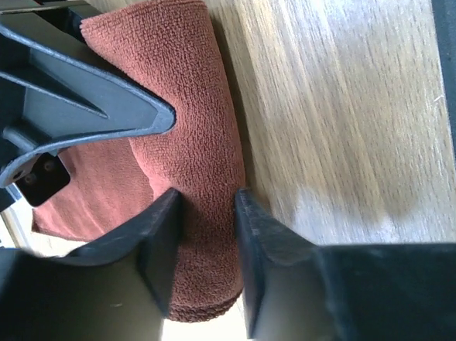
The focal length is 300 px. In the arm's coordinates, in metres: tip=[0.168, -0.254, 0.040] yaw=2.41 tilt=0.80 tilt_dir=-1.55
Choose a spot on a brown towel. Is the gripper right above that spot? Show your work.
Brown towel: at (160, 41)
Going straight down, the gripper lands at: (208, 192)
Gap right in the image ≈ -0.015 m
Gap up in the image ≈ 0.070 m
Image right, in the arm's axes = (cos(yaw), sin(yaw)) = (cos(2.41), sin(2.41)) = (-0.744, 0.668)
Image up, in the arm's axes = (-sin(yaw), cos(yaw)) = (-0.668, -0.744)
Move = gap right · image right + gap up · image up = -0.015 · (-0.744, 0.668) + 0.070 · (-0.668, -0.744) = (-0.036, -0.062) m
Goal = tip + move = (0.168, -0.254) + (-0.036, -0.062) = (0.132, -0.316) m
Length of the move = √((-0.036)² + (-0.062)²) = 0.072 m
Lined up (within 0.02 m)? 0.072 ≥ 0.02, so no
